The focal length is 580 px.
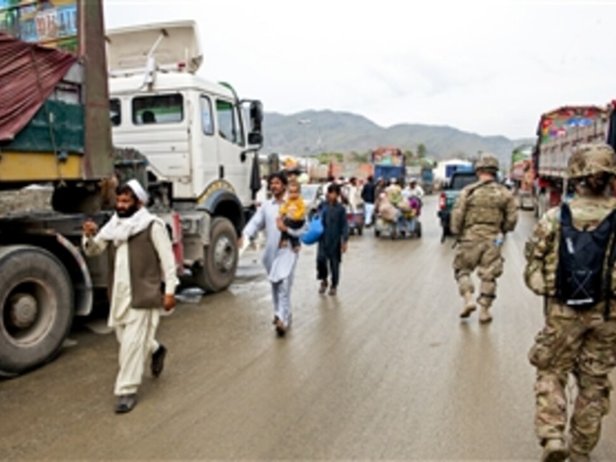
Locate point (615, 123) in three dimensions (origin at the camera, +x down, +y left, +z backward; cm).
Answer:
(-177, -505, -970)

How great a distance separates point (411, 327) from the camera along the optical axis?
6.01 meters

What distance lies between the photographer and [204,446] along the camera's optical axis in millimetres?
3364

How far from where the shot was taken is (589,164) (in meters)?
2.94

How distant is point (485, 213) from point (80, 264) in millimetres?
4080

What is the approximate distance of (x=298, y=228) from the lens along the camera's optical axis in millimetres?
5812

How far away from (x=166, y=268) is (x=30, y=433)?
131 centimetres

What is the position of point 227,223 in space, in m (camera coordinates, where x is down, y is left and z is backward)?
(-0.10, 1.13, -8.16)

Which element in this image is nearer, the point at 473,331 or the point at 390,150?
the point at 473,331

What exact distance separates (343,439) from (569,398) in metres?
1.71

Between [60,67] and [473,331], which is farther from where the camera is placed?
[473,331]

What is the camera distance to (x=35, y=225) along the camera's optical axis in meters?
5.00

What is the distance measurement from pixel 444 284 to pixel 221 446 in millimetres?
5543

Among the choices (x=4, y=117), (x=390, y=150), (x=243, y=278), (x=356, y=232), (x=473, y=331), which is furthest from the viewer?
(x=390, y=150)

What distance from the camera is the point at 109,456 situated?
324cm

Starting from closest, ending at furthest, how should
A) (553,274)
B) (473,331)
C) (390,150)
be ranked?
(553,274), (473,331), (390,150)

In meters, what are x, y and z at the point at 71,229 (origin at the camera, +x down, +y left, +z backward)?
(-0.01, 2.21, -5.39)

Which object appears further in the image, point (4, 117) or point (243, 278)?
point (243, 278)

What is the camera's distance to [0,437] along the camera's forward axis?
3508 mm

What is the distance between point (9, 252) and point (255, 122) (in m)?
4.84

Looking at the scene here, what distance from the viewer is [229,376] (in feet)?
14.9

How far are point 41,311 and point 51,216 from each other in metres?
0.95

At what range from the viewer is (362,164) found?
145 ft
